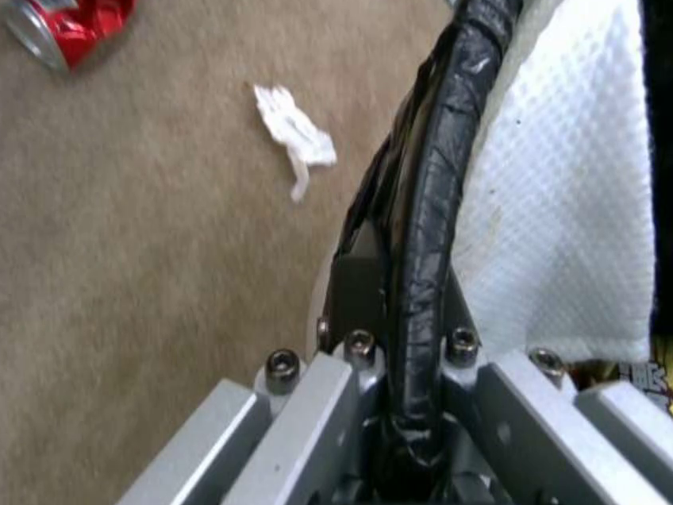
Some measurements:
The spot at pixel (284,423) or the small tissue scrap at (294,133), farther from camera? The small tissue scrap at (294,133).
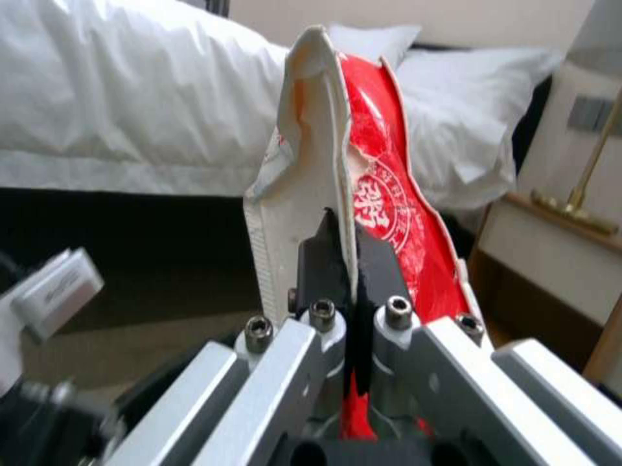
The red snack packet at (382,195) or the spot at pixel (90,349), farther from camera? The spot at pixel (90,349).
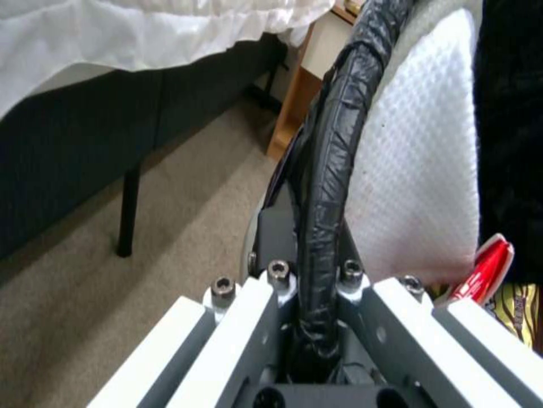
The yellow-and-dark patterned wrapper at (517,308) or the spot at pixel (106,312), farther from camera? The spot at pixel (106,312).
